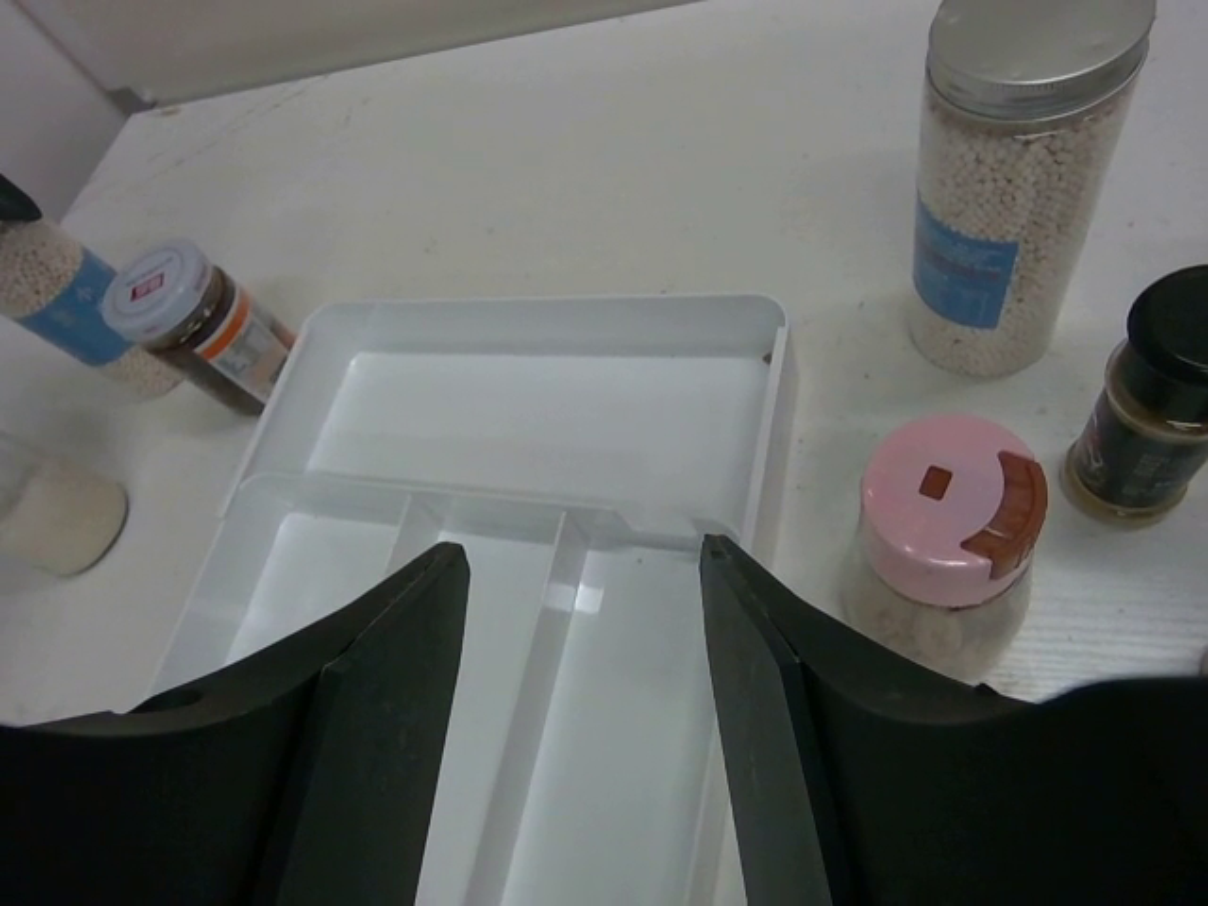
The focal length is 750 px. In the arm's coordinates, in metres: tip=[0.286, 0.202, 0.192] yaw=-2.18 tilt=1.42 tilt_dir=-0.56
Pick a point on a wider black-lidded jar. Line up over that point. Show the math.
Wider black-lidded jar: at (1139, 452)
Where the gripper would land: (739, 723)
Error right in the picture ≈ 0.146 m
Error up in the picture ≈ 0.063 m
Picture right, in the arm's axes = (cos(yaw), sin(yaw)) = (cos(-2.18), sin(-2.18)) = (-0.572, -0.820)
Picture up, in the arm's axes = (-sin(yaw), cos(yaw)) = (0.820, -0.572)
Move = error right × picture right + error up × picture up = 0.146 × (-0.572, -0.820) + 0.063 × (0.820, -0.572) = (-0.032, -0.156) m
Target = tip + move = (0.286, 0.202) + (-0.032, -0.156) = (0.254, 0.046) m
Distance to move = √((-0.032)² + (-0.156)²) = 0.159 m
Lined up already (within 0.02 m)? 0.159 ≥ 0.02, so no
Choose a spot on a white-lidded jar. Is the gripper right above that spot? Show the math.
White-lidded jar: at (1029, 76)
Where the gripper would land: (739, 723)
Error right in the picture ≈ 0.122 m
Error up in the picture ≈ 0.135 m
Picture right, in the arm's axes = (cos(yaw), sin(yaw)) = (cos(-2.18), sin(-2.18)) = (-0.572, -0.820)
Picture up, in the arm's axes = (-sin(yaw), cos(yaw)) = (0.820, -0.572)
Move = error right × picture right + error up × picture up = 0.122 × (-0.572, -0.820) + 0.135 × (0.820, -0.572) = (0.041, -0.177) m
Target = tip + move = (0.286, 0.202) + (0.041, -0.177) = (0.327, 0.025) m
Distance to move = √(0.041² + (-0.177)²) = 0.182 m
Lined up (within 0.02 m)? 0.182 ≥ 0.02, so no
